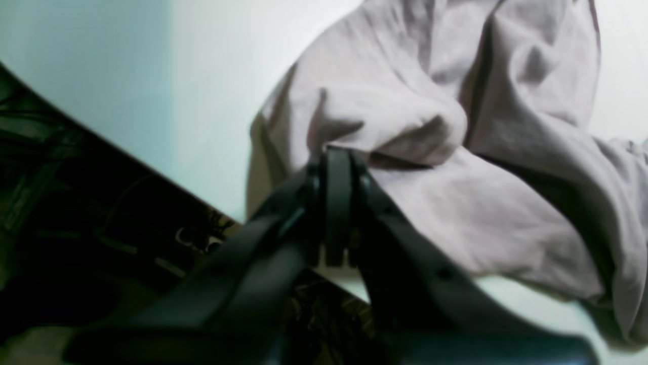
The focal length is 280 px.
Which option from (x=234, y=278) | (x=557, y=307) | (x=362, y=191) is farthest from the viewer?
(x=557, y=307)

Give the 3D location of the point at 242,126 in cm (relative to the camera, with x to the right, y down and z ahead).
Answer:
(-4.8, -3.3, 15.3)

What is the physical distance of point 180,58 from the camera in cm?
14.8

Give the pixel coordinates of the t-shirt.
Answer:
(456, 152)

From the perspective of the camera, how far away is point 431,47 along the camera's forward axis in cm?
17.5

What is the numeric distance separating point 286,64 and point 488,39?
0.467ft

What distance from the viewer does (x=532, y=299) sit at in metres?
0.193

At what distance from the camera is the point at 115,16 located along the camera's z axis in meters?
0.141

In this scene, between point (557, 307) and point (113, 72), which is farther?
point (557, 307)

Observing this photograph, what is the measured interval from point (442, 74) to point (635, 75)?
9.39 inches

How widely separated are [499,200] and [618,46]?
238 millimetres

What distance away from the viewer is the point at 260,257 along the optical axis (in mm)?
71

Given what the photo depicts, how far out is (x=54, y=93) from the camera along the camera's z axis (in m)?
0.131

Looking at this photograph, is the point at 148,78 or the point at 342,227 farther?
the point at 148,78

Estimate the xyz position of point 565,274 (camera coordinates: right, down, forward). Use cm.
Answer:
(15.9, 6.0, 18.3)

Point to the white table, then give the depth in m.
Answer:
(203, 75), 0.150 m

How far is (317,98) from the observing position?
0.465 feet

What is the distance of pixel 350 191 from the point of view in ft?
0.334

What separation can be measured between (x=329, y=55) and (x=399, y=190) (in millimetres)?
86
